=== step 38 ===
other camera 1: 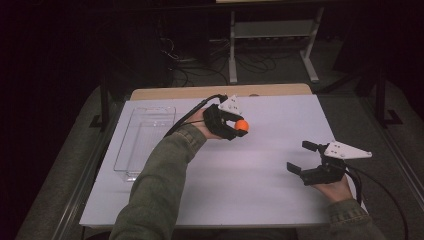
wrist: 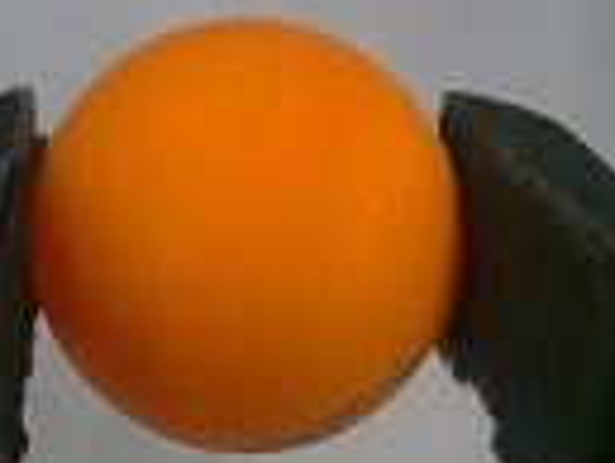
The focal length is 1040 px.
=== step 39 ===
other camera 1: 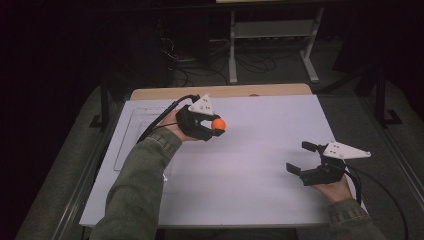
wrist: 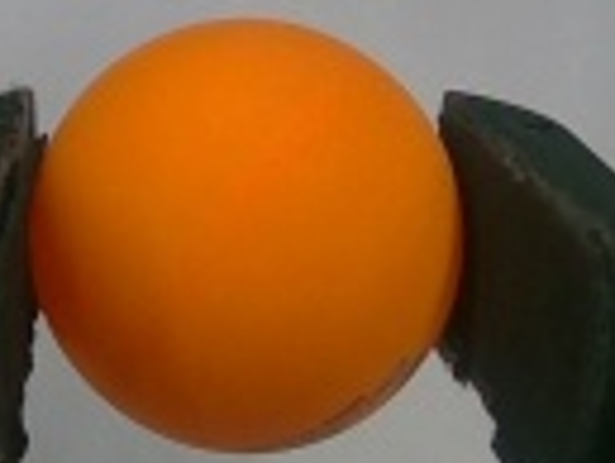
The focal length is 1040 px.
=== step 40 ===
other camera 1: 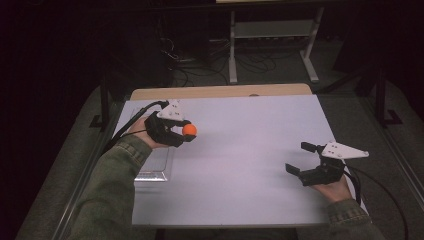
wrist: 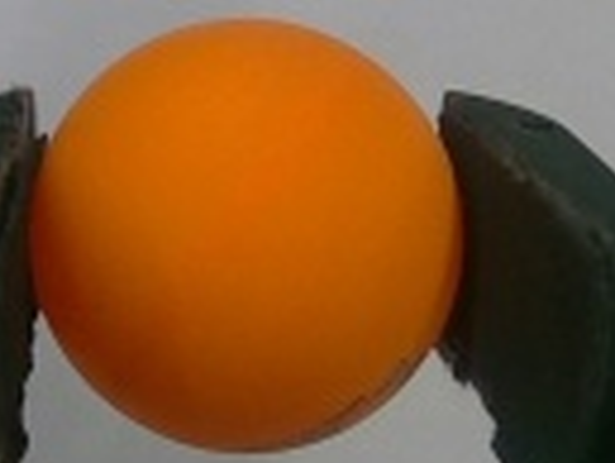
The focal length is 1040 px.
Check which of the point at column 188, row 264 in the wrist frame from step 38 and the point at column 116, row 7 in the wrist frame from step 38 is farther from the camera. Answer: the point at column 116, row 7 in the wrist frame from step 38
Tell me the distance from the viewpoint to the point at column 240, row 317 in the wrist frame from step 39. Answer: 0.081 m
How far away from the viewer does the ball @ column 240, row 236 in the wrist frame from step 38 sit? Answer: 0.073 m
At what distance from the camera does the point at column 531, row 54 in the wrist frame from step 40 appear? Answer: 0.283 m
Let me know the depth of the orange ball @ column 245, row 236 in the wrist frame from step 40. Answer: 0.081 m
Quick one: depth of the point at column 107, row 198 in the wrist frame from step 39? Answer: 0.083 m
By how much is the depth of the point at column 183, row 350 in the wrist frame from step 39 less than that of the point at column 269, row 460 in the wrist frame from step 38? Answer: 0.159 m
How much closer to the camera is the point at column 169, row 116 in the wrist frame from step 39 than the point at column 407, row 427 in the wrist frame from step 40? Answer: 0.171 m
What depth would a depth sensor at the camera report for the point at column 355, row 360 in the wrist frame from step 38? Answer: 0.076 m
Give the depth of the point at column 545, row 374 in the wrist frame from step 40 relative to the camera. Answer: 0.084 m
